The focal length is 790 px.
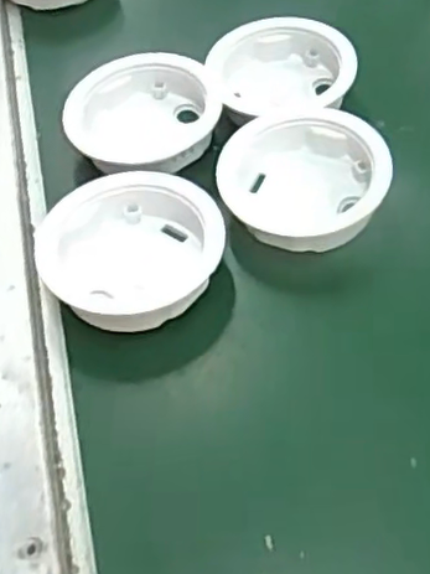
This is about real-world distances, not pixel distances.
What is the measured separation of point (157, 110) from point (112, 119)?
24 millimetres

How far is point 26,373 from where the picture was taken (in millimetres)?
304

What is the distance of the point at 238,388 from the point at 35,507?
0.885 meters

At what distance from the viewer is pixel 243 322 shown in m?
1.204

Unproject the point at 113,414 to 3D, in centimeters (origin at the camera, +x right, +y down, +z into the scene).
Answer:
(-13.5, 16.7, 111.6)

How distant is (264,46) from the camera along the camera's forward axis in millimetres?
397

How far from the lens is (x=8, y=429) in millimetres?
290

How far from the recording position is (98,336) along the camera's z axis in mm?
319

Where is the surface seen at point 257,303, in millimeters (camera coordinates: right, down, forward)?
(62, 21, 1163)

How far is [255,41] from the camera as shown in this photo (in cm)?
39.5

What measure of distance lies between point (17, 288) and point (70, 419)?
58 millimetres

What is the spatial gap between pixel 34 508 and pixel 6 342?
0.068 meters

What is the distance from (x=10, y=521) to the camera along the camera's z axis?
0.884 feet

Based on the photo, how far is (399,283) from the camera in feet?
4.200

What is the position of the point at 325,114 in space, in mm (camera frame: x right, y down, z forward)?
(50, -77, 346)

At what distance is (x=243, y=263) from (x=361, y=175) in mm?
802

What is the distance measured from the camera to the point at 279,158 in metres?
0.361
